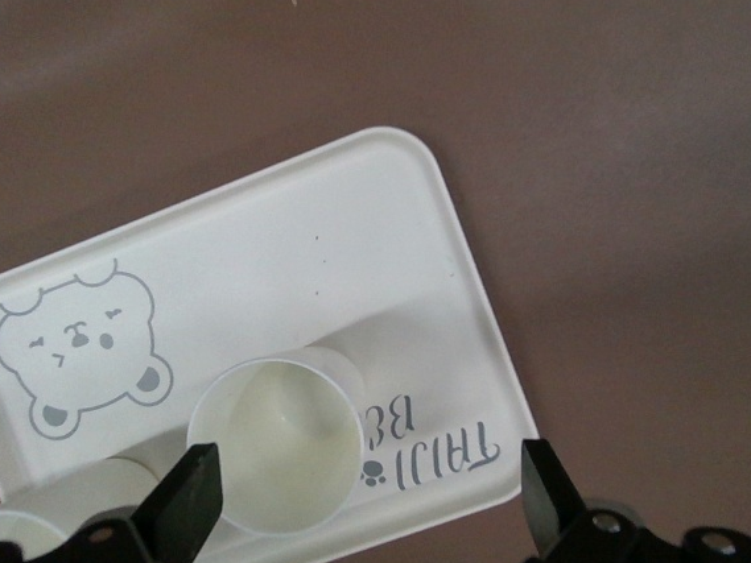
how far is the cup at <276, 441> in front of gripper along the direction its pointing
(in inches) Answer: Along the tool axis, the cup at <276, 441> sits beyond the tool tip by 4.5 in.
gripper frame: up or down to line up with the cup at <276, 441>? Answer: In gripper coordinates, pointing straight at the cup at <276, 441> requires the gripper to move down.
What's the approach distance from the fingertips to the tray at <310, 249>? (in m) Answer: Moving straight along its axis, the tool tip reaches the level of the tray at <310, 249> after 0.138 m.
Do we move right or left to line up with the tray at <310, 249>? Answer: From the hand's current position, the tray at <310, 249> is to the left.
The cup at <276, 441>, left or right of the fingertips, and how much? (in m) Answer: The side-to-side move that centers the gripper on the cup at <276, 441> is 0.060 m left.
